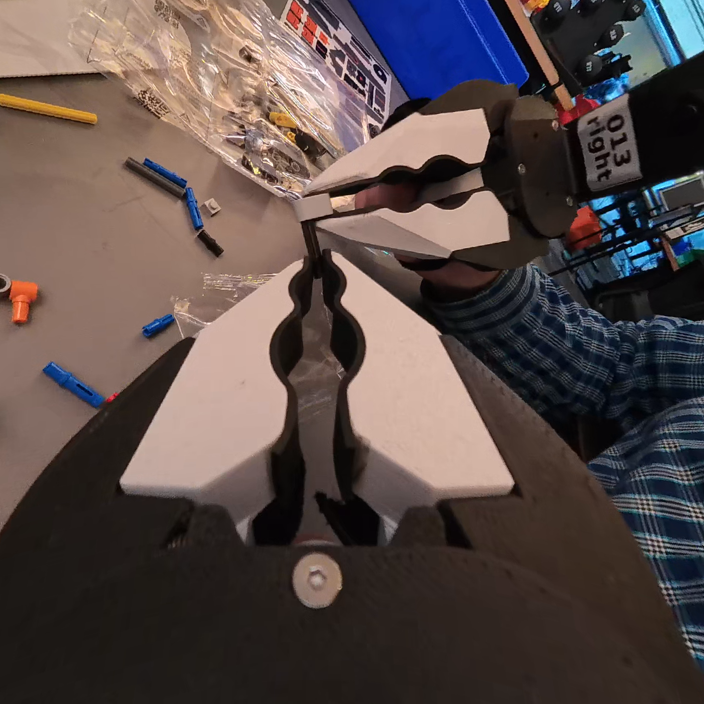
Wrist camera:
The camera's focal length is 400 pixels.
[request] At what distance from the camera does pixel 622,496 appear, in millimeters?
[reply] About 261 mm.
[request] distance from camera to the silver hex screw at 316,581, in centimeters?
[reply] It's 5.6 cm away.
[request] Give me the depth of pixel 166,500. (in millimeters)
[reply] Depth: 63 mm.
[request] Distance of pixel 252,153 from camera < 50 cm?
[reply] yes
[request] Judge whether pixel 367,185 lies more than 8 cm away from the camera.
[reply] yes
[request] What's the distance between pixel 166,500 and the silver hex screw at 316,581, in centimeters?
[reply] Straight line: 2.6 cm.
